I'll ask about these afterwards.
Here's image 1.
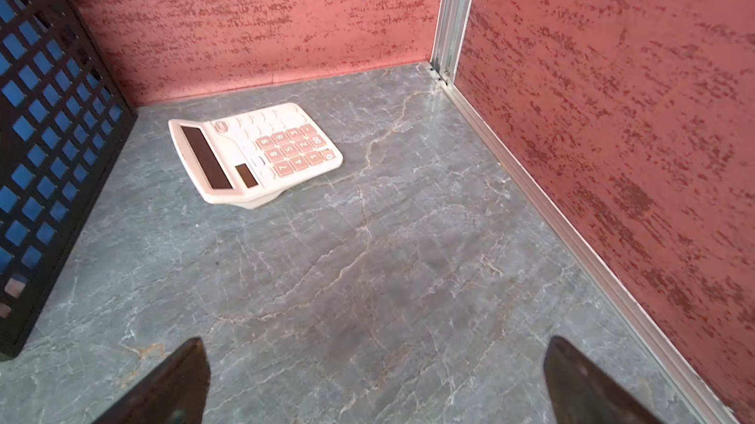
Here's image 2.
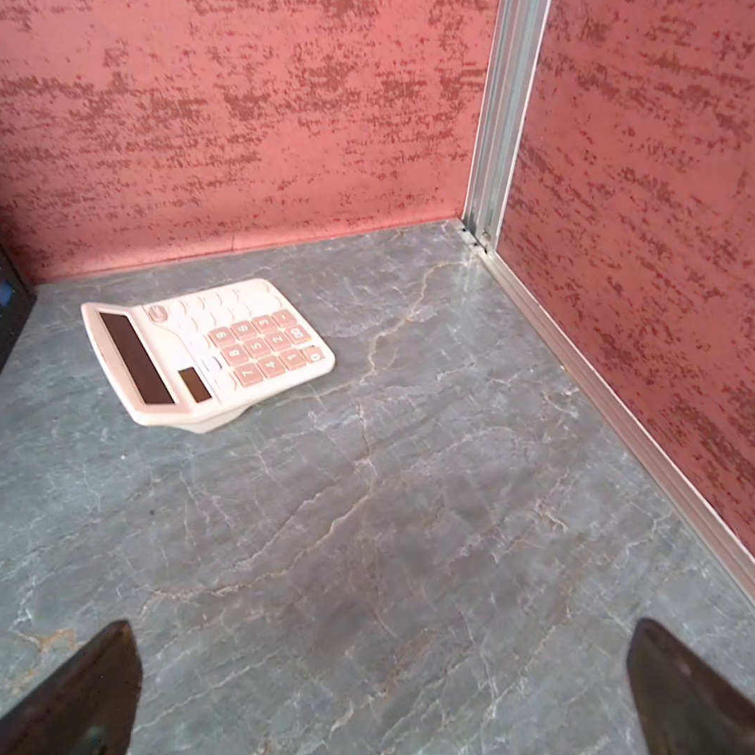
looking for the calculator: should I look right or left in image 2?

left

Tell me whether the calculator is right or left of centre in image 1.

left

